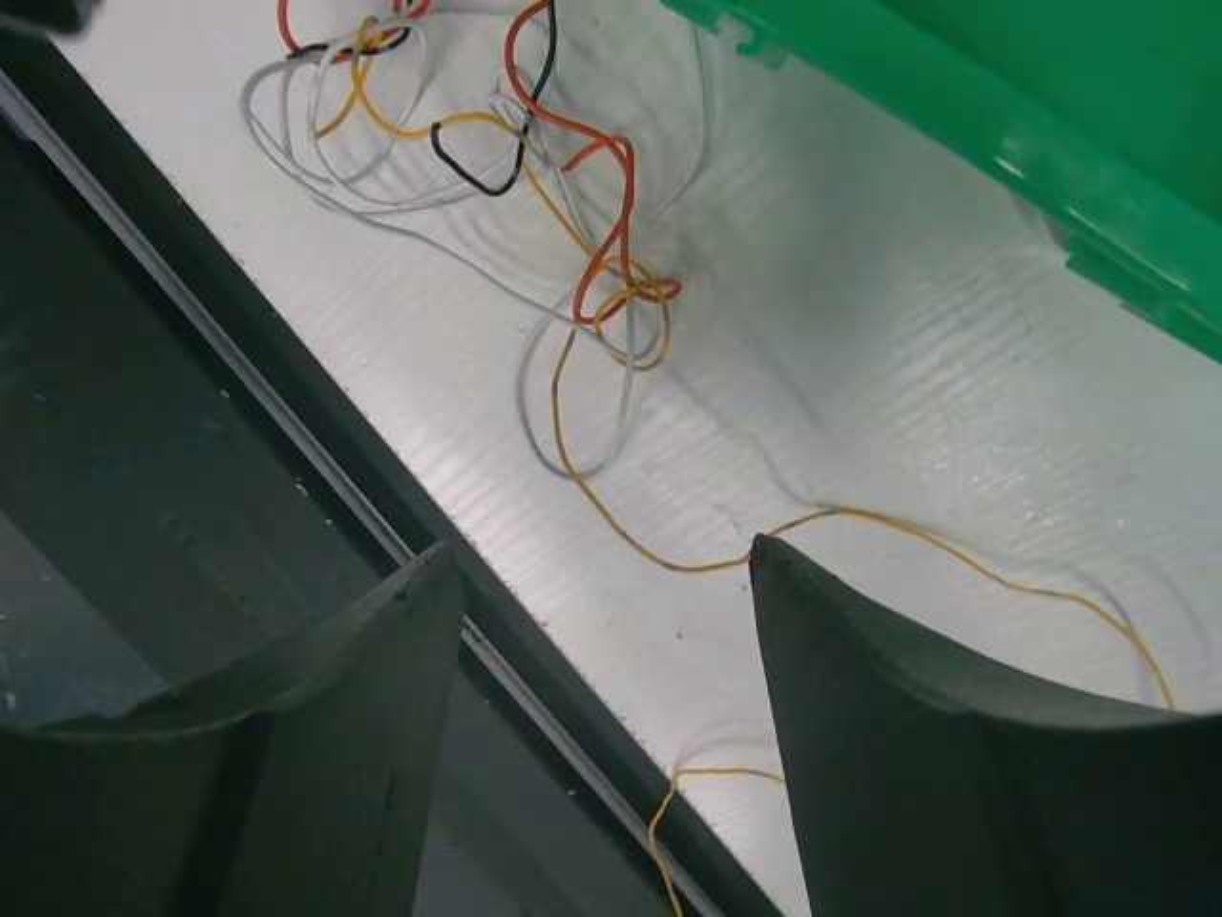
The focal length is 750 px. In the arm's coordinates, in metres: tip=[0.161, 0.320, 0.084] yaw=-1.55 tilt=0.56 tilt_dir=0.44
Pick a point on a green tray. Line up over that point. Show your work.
Green tray: pixel (1083, 104)
Where the gripper would land: (675, 435)
Gap right in the picture ≈ 0.090 m
Gap up in the picture ≈ 0.086 m
Picture right, in the arm's axes = (cos(yaw), sin(yaw)) = (cos(-1.55), sin(-1.55)) = (0.021, -1.000)
Picture up, in the arm's axes = (-sin(yaw), cos(yaw)) = (1.000, 0.021)
Move = gap right * picture right + gap up * picture up = 0.090 * (0.021, -1.000) + 0.086 * (1.000, 0.021) = (0.088, -0.088) m
New position = tip + move = (0.161, 0.320) + (0.088, -0.088) = (0.249, 0.232) m
Distance to move = sqrt(0.088^2 + (-0.088)^2) = 0.124 m
Already lined up (within 0.02 m)? 0.124 >= 0.02, so no
